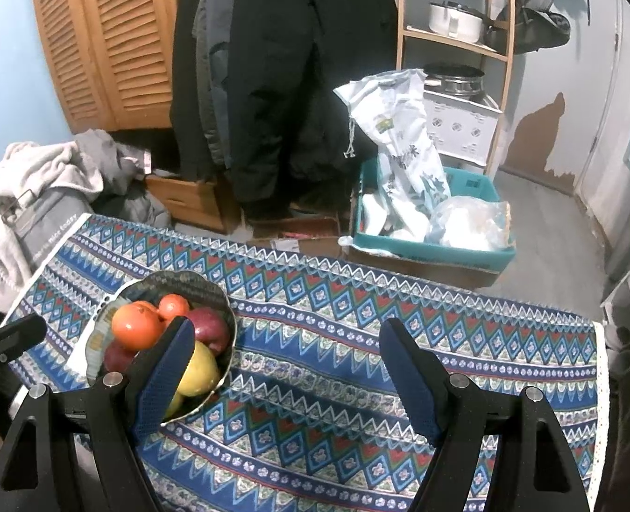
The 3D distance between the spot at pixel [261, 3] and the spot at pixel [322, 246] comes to 612 millimeters.
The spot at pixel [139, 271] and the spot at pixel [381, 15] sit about 768 millimeters from each other.
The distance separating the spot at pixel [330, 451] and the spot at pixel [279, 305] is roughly 207 millimeters.
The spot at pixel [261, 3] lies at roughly 369 millimeters from the camera.
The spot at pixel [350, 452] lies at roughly 280 millimeters from the camera.
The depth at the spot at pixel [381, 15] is 488 millimeters.
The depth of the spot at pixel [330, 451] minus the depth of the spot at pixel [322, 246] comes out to -507 millimeters.
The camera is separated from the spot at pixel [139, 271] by 454 millimeters.
